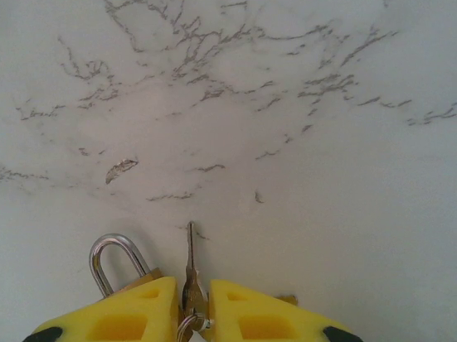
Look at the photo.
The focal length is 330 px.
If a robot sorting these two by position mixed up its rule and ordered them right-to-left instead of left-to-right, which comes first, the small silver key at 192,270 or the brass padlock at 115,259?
the small silver key
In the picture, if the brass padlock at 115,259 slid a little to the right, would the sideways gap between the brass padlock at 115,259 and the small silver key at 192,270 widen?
no
